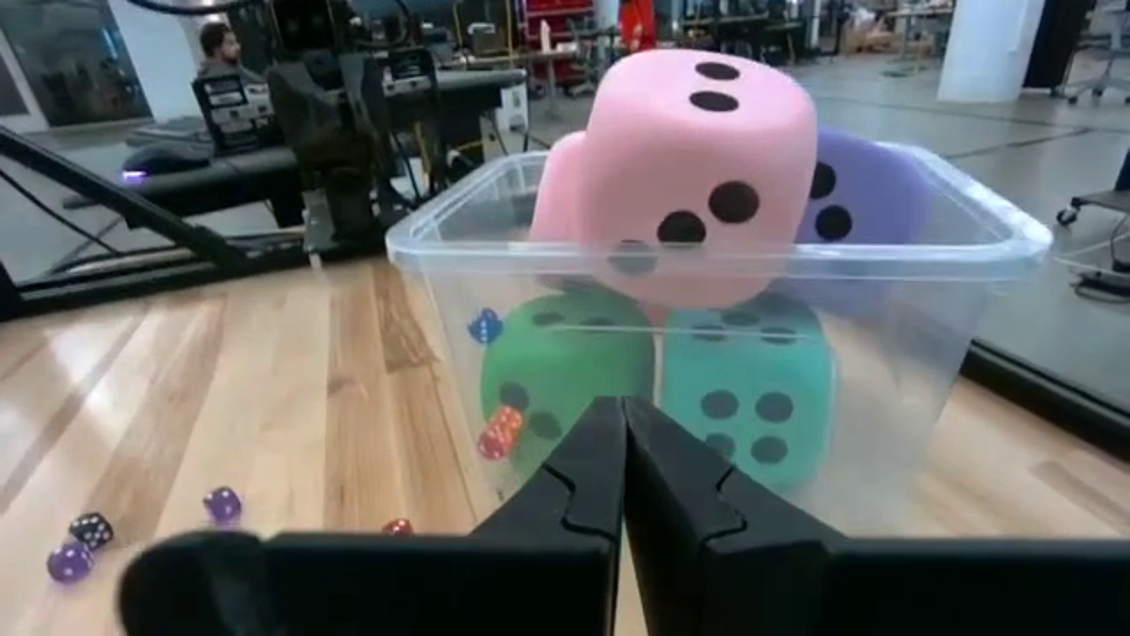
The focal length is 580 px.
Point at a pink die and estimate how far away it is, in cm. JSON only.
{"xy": [684, 170], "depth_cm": 19.5}
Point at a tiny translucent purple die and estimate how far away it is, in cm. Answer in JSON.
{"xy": [73, 557], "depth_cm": 28.4}
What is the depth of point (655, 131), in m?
0.19
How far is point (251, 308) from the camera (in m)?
0.56
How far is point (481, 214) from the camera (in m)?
0.32
